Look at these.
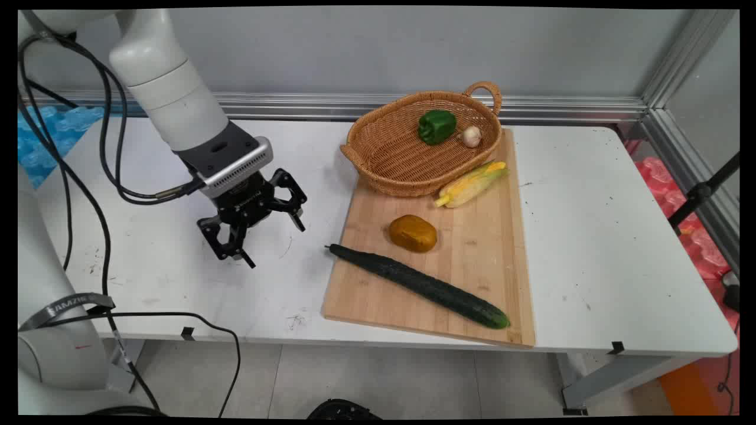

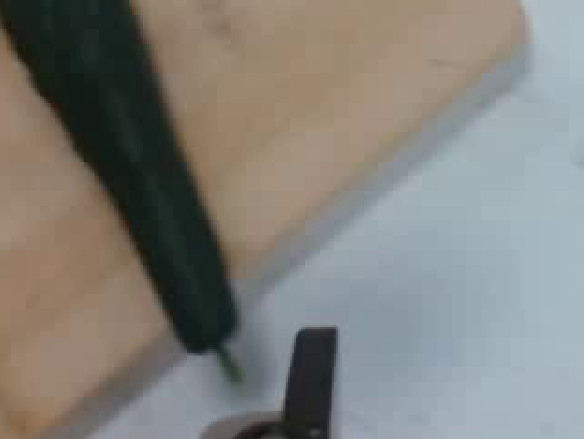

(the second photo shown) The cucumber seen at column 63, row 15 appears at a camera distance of 30 centimetres.
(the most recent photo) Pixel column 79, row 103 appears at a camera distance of 31 centimetres.
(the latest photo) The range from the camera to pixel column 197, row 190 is 32 centimetres.
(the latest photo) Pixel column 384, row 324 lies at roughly 32 centimetres from the camera.
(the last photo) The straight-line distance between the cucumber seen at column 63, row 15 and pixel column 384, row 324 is 12 centimetres.
